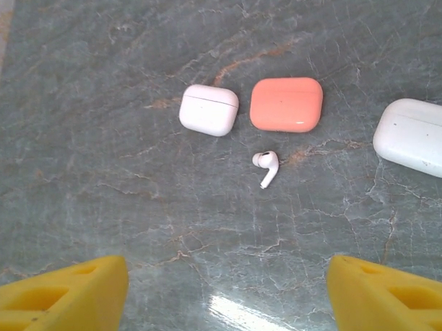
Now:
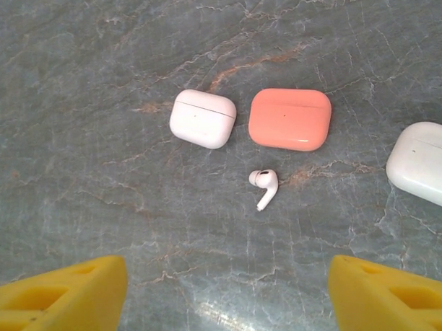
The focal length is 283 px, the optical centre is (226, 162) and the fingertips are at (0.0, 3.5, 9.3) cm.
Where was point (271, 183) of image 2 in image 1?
[272, 162]
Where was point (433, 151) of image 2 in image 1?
[412, 123]
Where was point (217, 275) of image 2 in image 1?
[228, 250]
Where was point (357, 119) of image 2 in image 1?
[346, 101]
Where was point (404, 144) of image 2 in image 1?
[387, 119]
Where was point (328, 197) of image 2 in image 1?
[324, 172]
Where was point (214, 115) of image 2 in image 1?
[218, 105]
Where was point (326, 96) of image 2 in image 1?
[317, 82]
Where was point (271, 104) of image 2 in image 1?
[269, 92]
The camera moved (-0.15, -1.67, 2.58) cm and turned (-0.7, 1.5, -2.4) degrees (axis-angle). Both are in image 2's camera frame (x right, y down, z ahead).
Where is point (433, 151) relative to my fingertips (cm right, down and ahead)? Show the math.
Match in image 1: (412, 123)
Lens distortion: small
Corrected for the turn = (412, 123) rotated by (0.7, -1.5, 2.4) degrees = (403, 128)
Shift in x = 403 − 433 = -30 px
Pixels from centre = 403 − 226 = 177 px
Depth = (focal length × move right − pixels from centre × move ahead) / shift = (283 × (-0.15) − 177 × 2.58) / (-30) = (-42.45 − 456.66) / (-30) = -499.11 / (-30) = 16.6 cm
Right of the camera ≈ 12.3 cm
Down from the camera ≈ -0.6 cm
From the fingertips = (right, down, depth) − fingertips = (12.3, -0.6, 16.6) − (0.0, 3.5, 9.3) = (12.3, -4.1, 7.3) cm
Between the fingers? no
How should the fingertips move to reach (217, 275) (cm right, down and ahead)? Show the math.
Match in image 1: (228, 250)
Lens distortion: small
Corrected for the turn = (228, 250) rotated by (0.7, -1.5, 2.4) degrees = (217, 246)
Shift in y = 246 − 275 = -29 px
Pixels from centre = 246 − 162 = 84 px
Depth = (focal length × move down − pixels from centre × move ahead) / shift = (283 × (-1.67) − 84 × 2.58) / (-29) = (-472.61 − 216.72) / (-29) = -689.33 / (-29) = 23.8 cm
Right of the camera = (x − centre x) × depth / focal length = (217 − 226) × 23.8 / 283 = -0.8 cm
Down from the camera = (y − centre y) × depth / focal length = (275 − 162) × 23.8 / 283 = 9.5 cm
From the fingertips = (right, down, depth) − fingertips = (-0.8, 9.5, 23.8) − (0.0, 3.5, 9.3) = (-0.8, 6.0, 14.5) cm
Between the fingers? no
